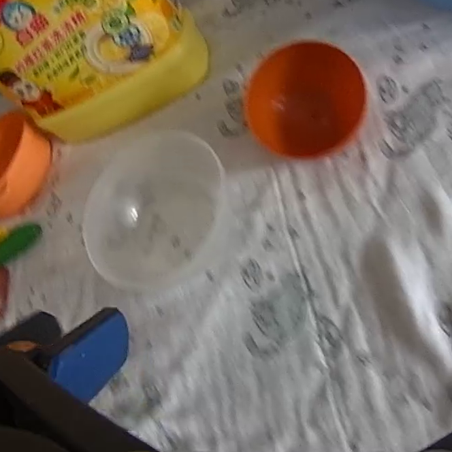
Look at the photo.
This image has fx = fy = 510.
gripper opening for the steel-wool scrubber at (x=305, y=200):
not in this picture
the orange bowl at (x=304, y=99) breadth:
0.066 m
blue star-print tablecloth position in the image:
no blue star-print tablecloth in this image
